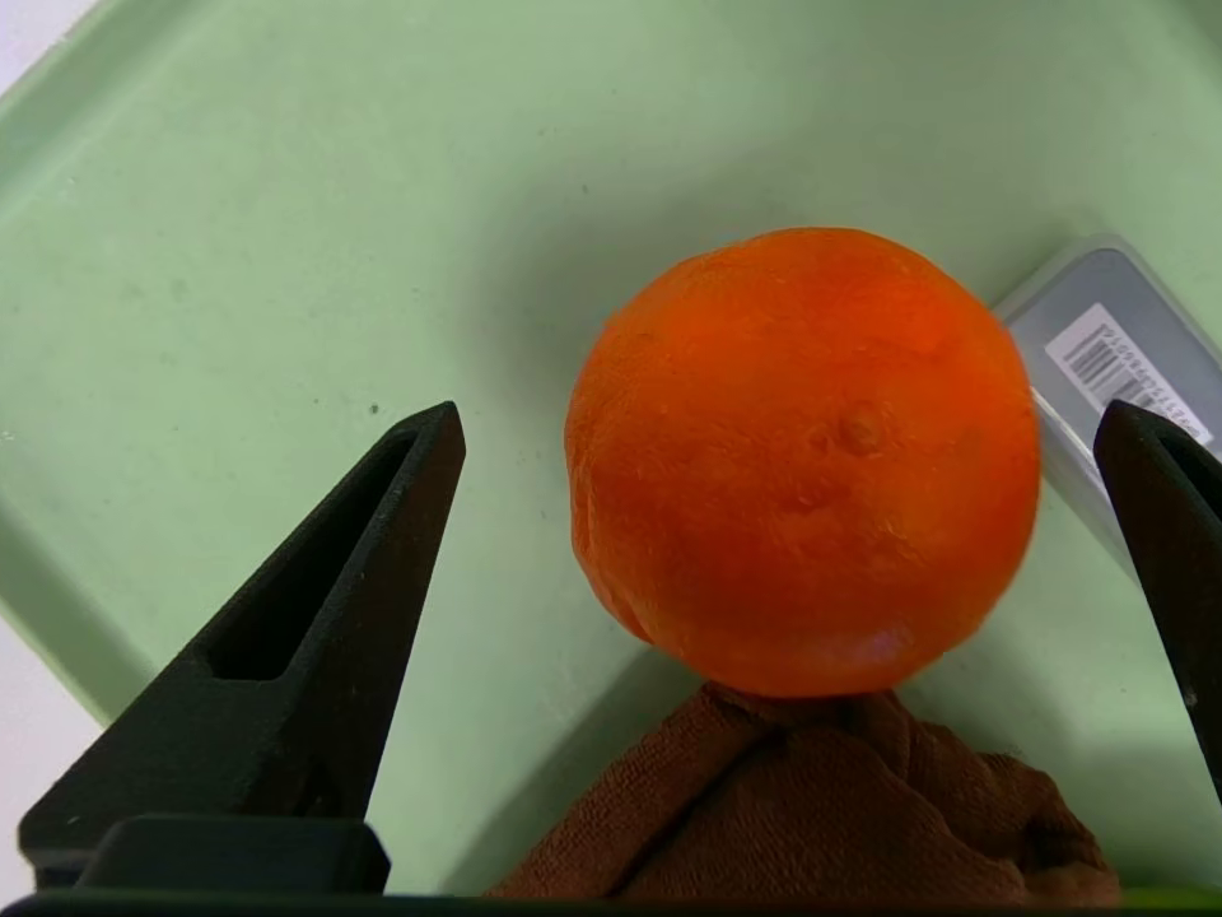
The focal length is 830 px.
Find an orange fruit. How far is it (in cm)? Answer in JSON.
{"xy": [803, 424], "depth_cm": 10.1}
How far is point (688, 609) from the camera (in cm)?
10.8
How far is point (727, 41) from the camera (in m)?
0.165
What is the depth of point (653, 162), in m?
0.168
